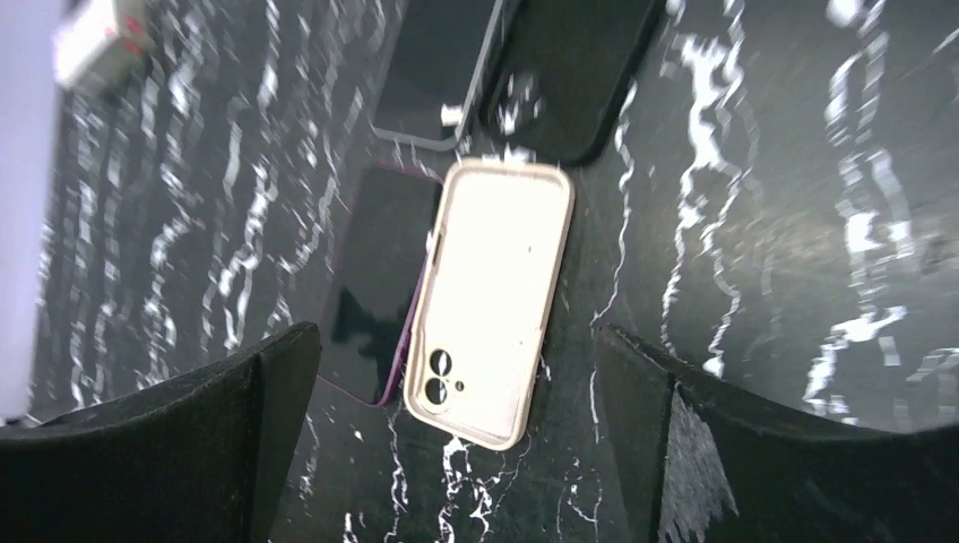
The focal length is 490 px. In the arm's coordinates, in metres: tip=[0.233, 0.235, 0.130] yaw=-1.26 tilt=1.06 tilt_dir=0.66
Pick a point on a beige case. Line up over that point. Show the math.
Beige case: at (504, 214)
Going straight down, the gripper lands at: (582, 328)
Offset right in the picture: about -0.041 m
Offset up in the picture: about 0.064 m
Picture right, in the arm's axes = (cos(yaw), sin(yaw)) = (cos(-1.26), sin(-1.26)) = (0.306, -0.952)
Picture up, in the arm's axes = (-sin(yaw), cos(yaw)) = (0.952, 0.306)
Move = offset right * picture right + offset up * picture up = -0.041 * (0.306, -0.952) + 0.064 * (0.952, 0.306) = (0.048, 0.059) m
Goal = tip + move = (0.233, 0.235) + (0.048, 0.059) = (0.281, 0.294) m
Distance to move = sqrt(0.048^2 + 0.059^2) = 0.076 m
Already lined up (within 0.02 m)? 0.076 >= 0.02, so no
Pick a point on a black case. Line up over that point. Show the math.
Black case: at (577, 40)
Going straight down, the gripper lands at: (582, 328)
Offset right in the picture: about 0.004 m
Offset up in the picture: about 0.151 m
Picture right, in the arm's axes = (cos(yaw), sin(yaw)) = (cos(-1.26), sin(-1.26)) = (0.306, -0.952)
Picture up, in the arm's axes = (-sin(yaw), cos(yaw)) = (0.952, 0.306)
Move = offset right * picture right + offset up * picture up = 0.004 * (0.306, -0.952) + 0.151 * (0.952, 0.306) = (0.145, 0.042) m
Goal = tip + move = (0.233, 0.235) + (0.145, 0.042) = (0.378, 0.277) m
Distance to move = sqrt(0.145^2 + 0.042^2) = 0.151 m
Already lined up (within 0.02 m)? 0.151 >= 0.02, so no
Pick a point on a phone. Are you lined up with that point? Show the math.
Phone: at (381, 251)
Going straight down, the gripper lands at: (582, 328)
Offset right in the picture: about -0.131 m
Offset up in the picture: about 0.049 m
Picture right, in the arm's axes = (cos(yaw), sin(yaw)) = (cos(-1.26), sin(-1.26)) = (0.306, -0.952)
Picture up, in the arm's axes = (-sin(yaw), cos(yaw)) = (0.952, 0.306)
Move = offset right * picture right + offset up * picture up = -0.131 * (0.306, -0.952) + 0.049 * (0.952, 0.306) = (0.007, 0.140) m
Goal = tip + move = (0.233, 0.235) + (0.007, 0.140) = (0.240, 0.375) m
Distance to move = sqrt(0.007^2 + 0.140^2) = 0.140 m
Lined up (within 0.02 m)? 0.140 >= 0.02, so no
